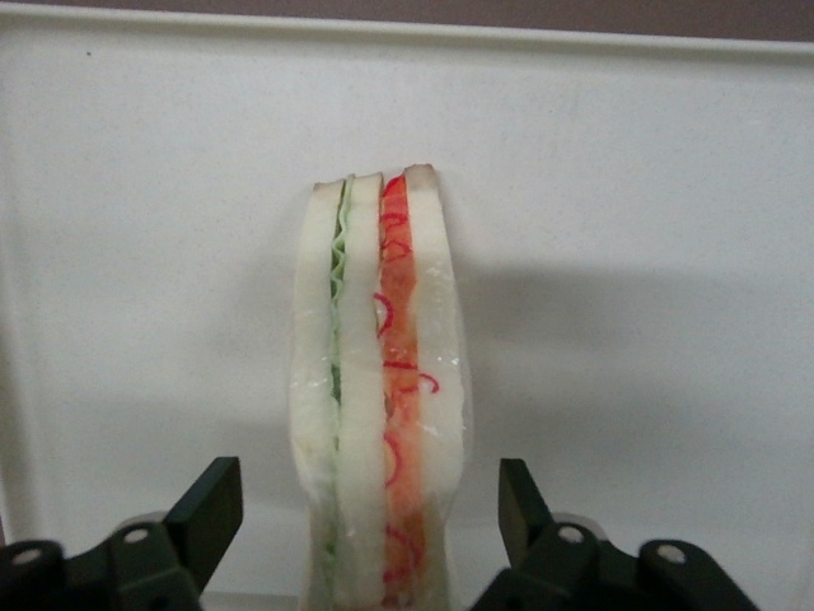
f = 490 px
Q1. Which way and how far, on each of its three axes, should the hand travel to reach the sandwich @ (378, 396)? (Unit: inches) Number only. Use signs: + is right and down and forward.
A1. 0.1, -1.3, -0.8

